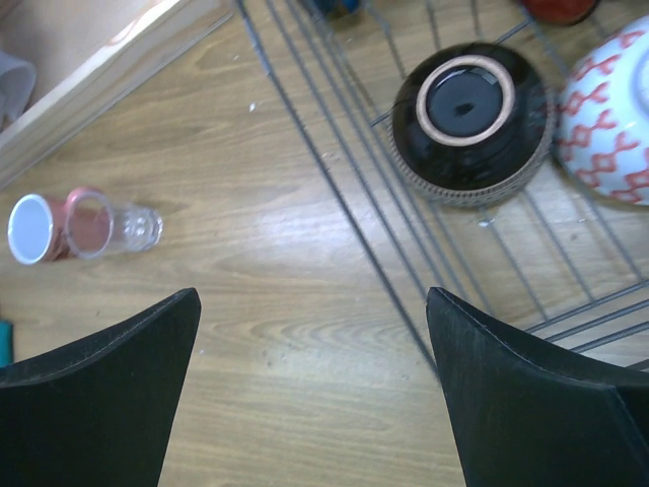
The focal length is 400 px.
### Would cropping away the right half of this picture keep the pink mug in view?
Yes

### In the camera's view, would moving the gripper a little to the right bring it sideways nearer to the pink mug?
No

